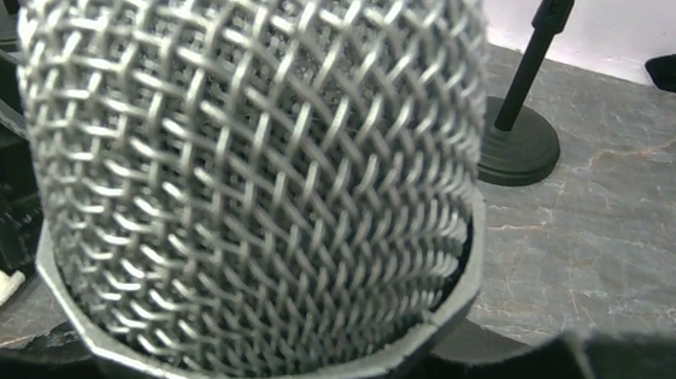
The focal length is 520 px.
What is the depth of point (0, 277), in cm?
37.2
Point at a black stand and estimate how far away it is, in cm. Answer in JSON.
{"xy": [521, 150], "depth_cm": 47.0}
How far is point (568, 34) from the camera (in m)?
0.605
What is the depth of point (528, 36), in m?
0.627
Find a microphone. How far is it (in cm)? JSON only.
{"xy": [251, 24], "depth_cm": 4.8}
